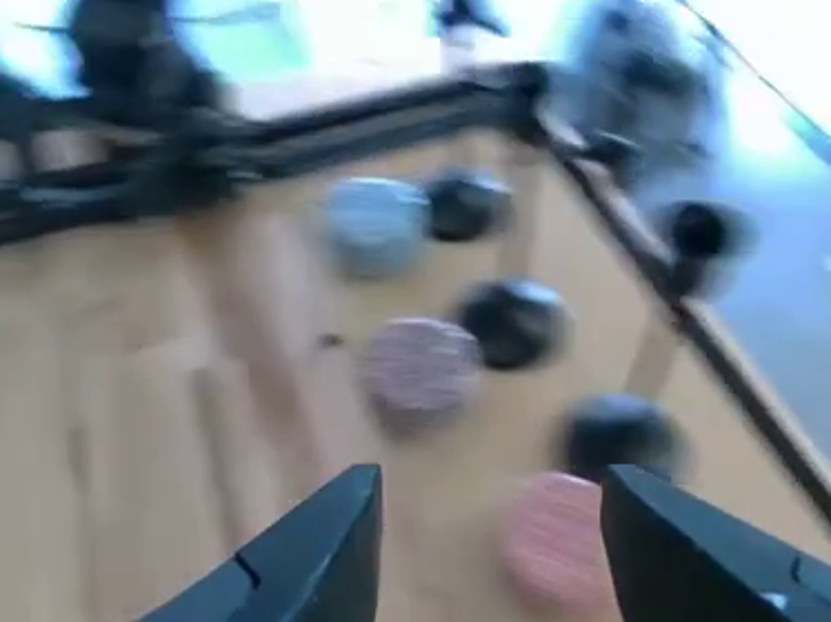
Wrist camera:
In image terms, is the pink round disc at <552, 545> left of the end effector? Write 1 for yes and 0 for no. -> 0
How deep is the pink round disc at <552, 545> relative to the fingertips, in the gripper's pointing direction, in millimeters? -> 317
Please report the up or down distance, in the wrist camera image, between the gripper's pointing line and the pink round disc at <552, 545>. Answer in millimeters. Use signs: + is down. -> 226
